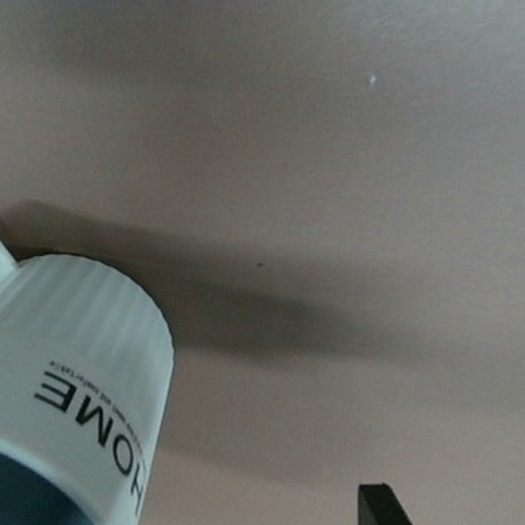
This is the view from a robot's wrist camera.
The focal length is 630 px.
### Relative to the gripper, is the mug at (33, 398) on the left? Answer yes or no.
Yes

